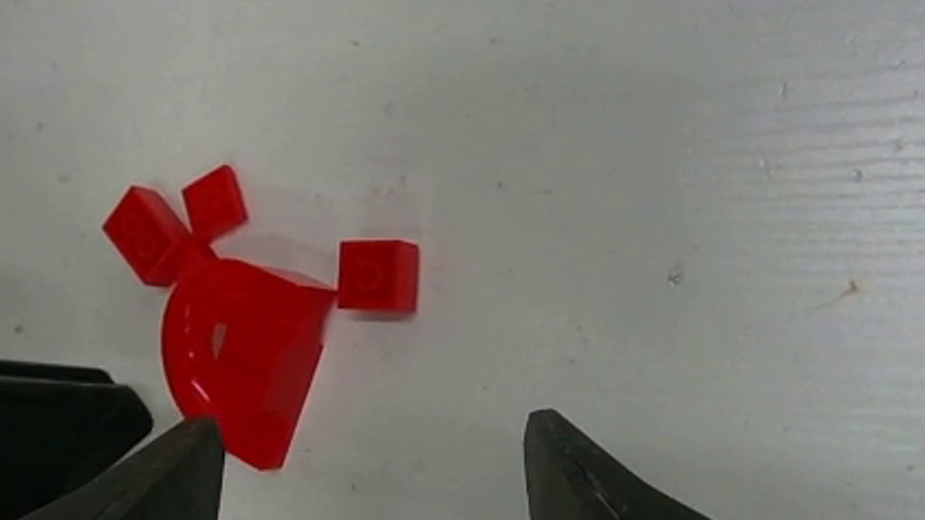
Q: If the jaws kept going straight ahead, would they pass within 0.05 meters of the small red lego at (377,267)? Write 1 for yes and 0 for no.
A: 1
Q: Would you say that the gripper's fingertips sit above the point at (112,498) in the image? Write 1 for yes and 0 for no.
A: 1
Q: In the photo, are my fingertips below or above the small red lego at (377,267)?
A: below
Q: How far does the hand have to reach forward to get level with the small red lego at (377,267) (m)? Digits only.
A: 0.060
